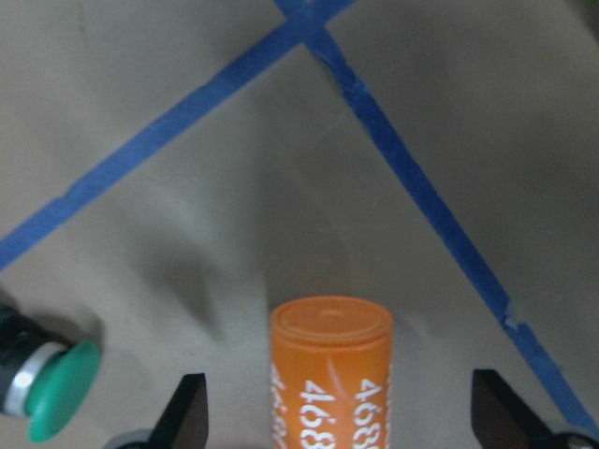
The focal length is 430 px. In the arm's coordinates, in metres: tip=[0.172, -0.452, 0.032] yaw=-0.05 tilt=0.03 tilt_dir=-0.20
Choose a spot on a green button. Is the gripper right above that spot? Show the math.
Green button: pixel (51, 389)
Spot straight below the gripper: (335, 381)
Offset right in the picture ≈ -0.103 m
Offset up in the picture ≈ 0.001 m
Picture right, in the arm's axes = (cos(yaw), sin(yaw)) = (cos(-0.05), sin(-0.05)) = (0.999, -0.050)
Picture up, in the arm's axes = (-sin(yaw), cos(yaw)) = (0.050, 0.999)
Move = offset right × picture right + offset up × picture up = -0.103 × (0.999, -0.050) + 0.001 × (0.050, 0.999) = (-0.103, 0.006) m
Target = tip + move = (0.172, -0.452) + (-0.103, 0.006) = (0.069, -0.446) m
Distance to move = √((-0.103)² + 0.006²) = 0.103 m
Lined up (within 0.02 m)? 0.103 ≥ 0.02, so no
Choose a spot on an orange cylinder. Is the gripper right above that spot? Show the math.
Orange cylinder: pixel (329, 375)
Spot straight below the gripper: (335, 381)
Offset right in the picture ≈ -0.003 m
Offset up in the picture ≈ 0.005 m
Picture right, in the arm's axes = (cos(yaw), sin(yaw)) = (cos(-0.05), sin(-0.05)) = (0.999, -0.050)
Picture up, in the arm's axes = (-sin(yaw), cos(yaw)) = (0.050, 0.999)
Move = offset right × picture right + offset up × picture up = -0.003 × (0.999, -0.050) + 0.005 × (0.050, 0.999) = (-0.003, 0.005) m
Target = tip + move = (0.172, -0.452) + (-0.003, 0.005) = (0.169, -0.447) m
Distance to move = √((-0.003)² + 0.005²) = 0.006 m
Lined up (within 0.02 m)? 0.006 < 0.02, so yes
